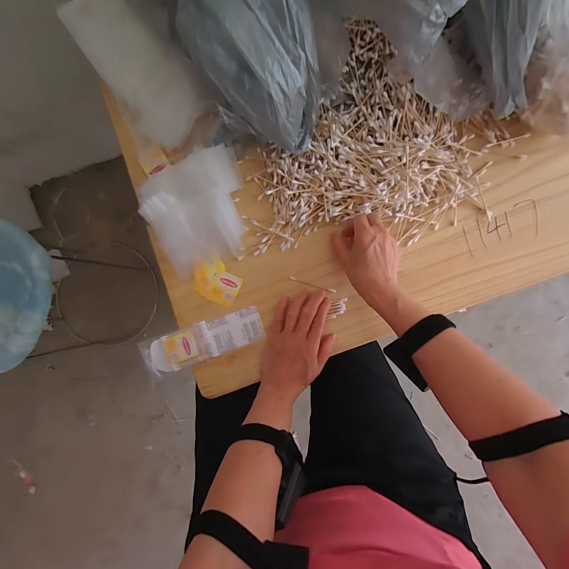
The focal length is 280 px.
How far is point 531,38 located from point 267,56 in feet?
1.038

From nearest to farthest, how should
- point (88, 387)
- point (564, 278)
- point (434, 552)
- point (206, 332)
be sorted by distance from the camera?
point (434, 552), point (206, 332), point (564, 278), point (88, 387)

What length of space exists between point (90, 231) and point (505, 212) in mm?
1082

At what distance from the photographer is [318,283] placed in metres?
0.435

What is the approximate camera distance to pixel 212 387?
1.416 feet

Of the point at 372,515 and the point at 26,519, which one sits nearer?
the point at 372,515

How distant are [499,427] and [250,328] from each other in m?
0.311

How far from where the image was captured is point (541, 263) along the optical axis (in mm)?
430

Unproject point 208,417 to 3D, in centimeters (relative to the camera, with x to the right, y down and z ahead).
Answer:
(-12.8, 22.2, 47.8)

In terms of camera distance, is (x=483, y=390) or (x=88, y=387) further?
(x=88, y=387)

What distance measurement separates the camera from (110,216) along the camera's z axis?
3.149 feet

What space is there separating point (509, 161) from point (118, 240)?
3.472ft

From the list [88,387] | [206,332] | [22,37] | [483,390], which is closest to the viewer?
[483,390]

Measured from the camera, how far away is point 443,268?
0.430 meters

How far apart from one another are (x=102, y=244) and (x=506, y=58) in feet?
3.491

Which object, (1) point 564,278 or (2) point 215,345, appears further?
(1) point 564,278

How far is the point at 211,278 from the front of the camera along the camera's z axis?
441mm

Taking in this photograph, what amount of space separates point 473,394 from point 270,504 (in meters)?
0.218

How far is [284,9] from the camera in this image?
29.1 centimetres

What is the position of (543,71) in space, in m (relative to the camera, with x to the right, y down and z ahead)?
(0.317, -0.262, 0.345)

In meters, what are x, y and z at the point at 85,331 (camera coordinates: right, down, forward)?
(-0.657, 0.156, 0.937)

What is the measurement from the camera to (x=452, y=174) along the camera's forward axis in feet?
1.381

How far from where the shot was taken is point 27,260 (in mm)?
529
